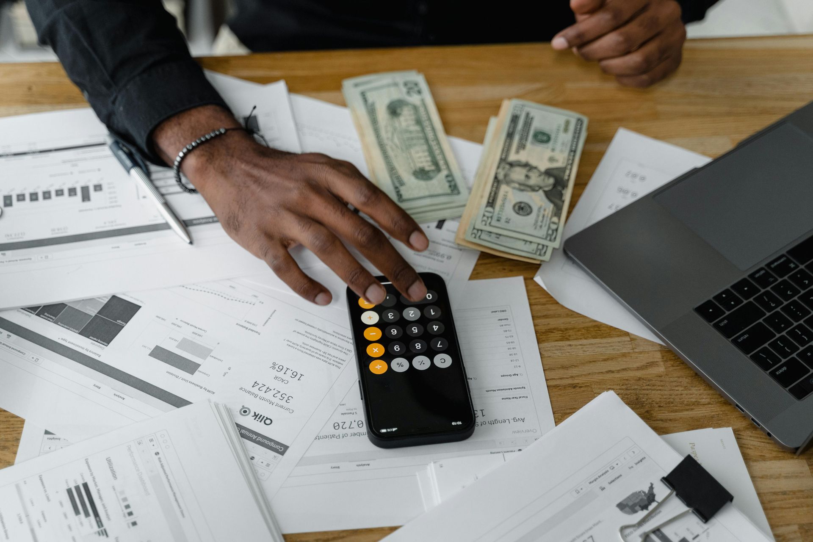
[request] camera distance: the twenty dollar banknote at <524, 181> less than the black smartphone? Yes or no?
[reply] no
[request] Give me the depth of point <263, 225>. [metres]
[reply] 0.698 m
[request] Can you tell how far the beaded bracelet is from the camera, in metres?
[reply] 0.727 m
